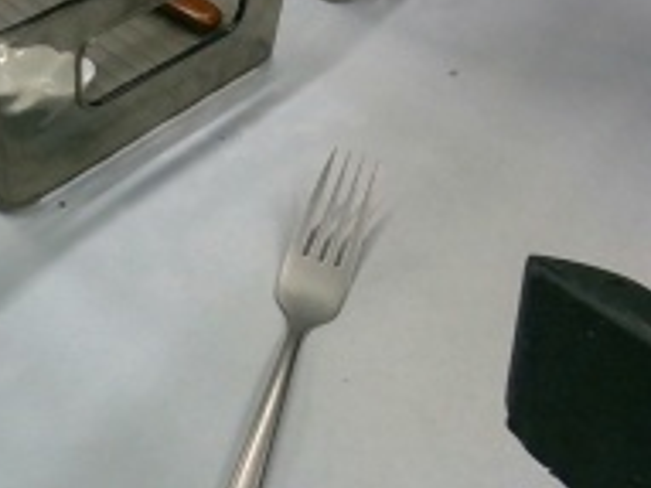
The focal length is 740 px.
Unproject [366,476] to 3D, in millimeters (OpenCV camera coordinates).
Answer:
(11, 67, 221)

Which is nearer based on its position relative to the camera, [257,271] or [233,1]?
[257,271]

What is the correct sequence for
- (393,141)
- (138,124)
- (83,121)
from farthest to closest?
(393,141), (138,124), (83,121)

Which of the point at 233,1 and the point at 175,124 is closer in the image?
the point at 175,124

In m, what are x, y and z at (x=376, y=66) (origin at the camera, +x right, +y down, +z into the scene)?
(0.022, -0.081, 0.350)

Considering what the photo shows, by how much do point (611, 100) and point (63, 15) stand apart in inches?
10.14

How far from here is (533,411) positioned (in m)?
0.099

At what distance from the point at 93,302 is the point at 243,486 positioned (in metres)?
0.078

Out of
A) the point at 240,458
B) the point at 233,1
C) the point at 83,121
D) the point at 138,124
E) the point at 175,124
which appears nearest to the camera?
the point at 240,458

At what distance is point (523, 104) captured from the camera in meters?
0.353

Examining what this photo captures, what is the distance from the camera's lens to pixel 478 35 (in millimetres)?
382

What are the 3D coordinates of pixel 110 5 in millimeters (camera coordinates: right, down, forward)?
(-67, -75, 223)

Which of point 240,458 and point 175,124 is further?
point 175,124

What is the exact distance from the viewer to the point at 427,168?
12.30 inches

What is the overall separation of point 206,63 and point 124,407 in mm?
145

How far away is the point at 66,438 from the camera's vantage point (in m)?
0.205

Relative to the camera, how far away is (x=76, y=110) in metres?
0.242

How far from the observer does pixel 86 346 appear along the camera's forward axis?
0.739 feet

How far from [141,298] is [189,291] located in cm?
1.6

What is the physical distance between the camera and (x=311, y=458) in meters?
0.220

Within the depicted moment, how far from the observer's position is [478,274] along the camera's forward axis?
0.281m

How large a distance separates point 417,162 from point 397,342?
0.090 m

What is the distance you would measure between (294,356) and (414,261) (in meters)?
0.064
